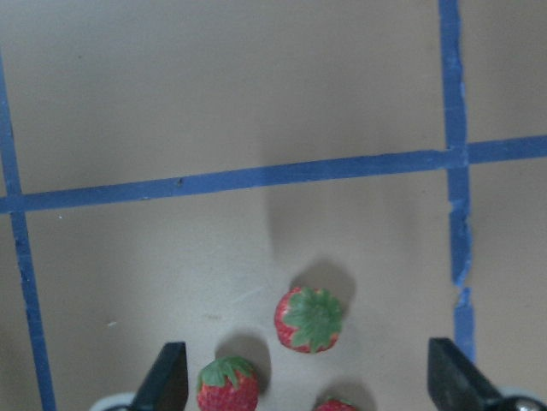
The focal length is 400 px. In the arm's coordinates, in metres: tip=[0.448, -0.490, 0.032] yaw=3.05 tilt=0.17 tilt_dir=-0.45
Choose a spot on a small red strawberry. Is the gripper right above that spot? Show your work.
Small red strawberry: at (308, 312)
Where the gripper would land: (308, 333)
Error right in the picture ~ 0.000 m
Error up in the picture ~ 0.009 m
Picture right, in the arm's axes = (cos(yaw), sin(yaw)) = (cos(3.05), sin(3.05)) = (-0.996, 0.091)
Picture up, in the arm's axes = (-sin(yaw), cos(yaw)) = (-0.091, -0.996)
Move = error right * picture right + error up * picture up = 0.000 * (-0.996, 0.091) + 0.009 * (-0.091, -0.996) = (-0.001, -0.009) m
Goal = tip + move = (0.448, -0.490) + (-0.001, -0.009) = (0.447, -0.499) m
Length of the move = sqrt((-0.001)**2 + (-0.009)**2) = 0.009 m
Lined up (within 0.02 m)? 0.009 < 0.02, so yes
